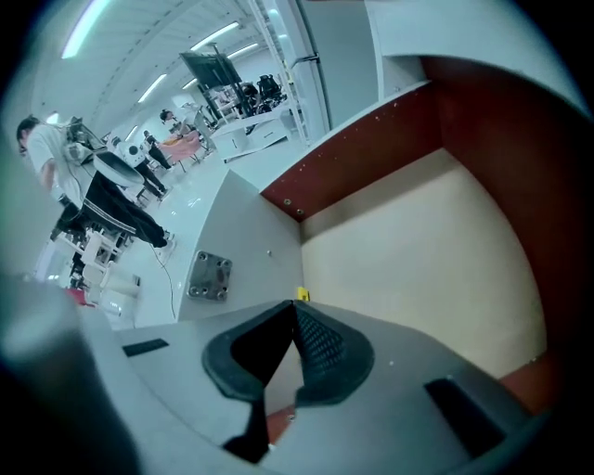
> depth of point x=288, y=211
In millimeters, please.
around 231 mm
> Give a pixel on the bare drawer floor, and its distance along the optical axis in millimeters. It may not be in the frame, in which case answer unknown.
x=418, y=251, 117 mm
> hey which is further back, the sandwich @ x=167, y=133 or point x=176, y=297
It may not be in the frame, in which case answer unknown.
unknown
